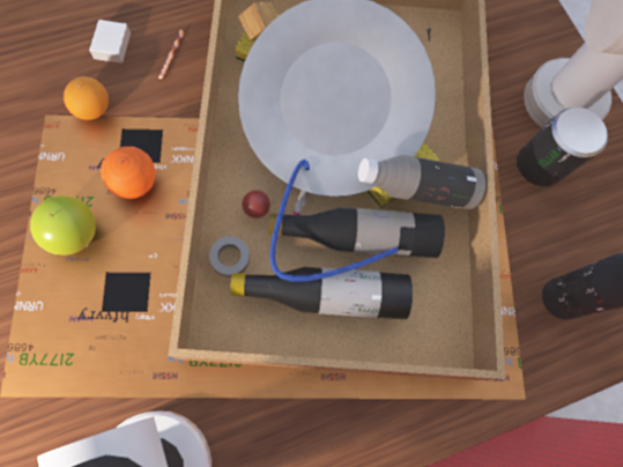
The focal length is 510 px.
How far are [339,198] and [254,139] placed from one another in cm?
14.8

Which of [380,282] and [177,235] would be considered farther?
[177,235]

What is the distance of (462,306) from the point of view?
0.711 meters

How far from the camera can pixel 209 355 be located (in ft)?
1.954

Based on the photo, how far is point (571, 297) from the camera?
662 millimetres

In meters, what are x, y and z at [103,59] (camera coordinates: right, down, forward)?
(-0.325, -0.271, 0.785)

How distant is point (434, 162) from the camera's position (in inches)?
26.49

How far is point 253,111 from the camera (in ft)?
2.315

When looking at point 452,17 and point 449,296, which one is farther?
point 452,17

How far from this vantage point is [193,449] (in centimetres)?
60.3

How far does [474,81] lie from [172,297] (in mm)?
538

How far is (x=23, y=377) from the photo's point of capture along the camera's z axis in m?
0.641

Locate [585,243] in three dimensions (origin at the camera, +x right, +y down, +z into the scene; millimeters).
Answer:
(398, 14, 759)

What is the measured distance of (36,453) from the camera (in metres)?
0.618

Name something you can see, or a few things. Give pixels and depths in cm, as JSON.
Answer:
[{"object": "bottle", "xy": [425, 180], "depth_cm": 65.7}, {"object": "can", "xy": [562, 147], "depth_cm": 68.0}, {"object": "block", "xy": [257, 19], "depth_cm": 73.6}]

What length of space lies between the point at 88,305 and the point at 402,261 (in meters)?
0.435

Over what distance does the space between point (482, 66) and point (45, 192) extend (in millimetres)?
652

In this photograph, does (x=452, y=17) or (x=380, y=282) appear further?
(x=452, y=17)
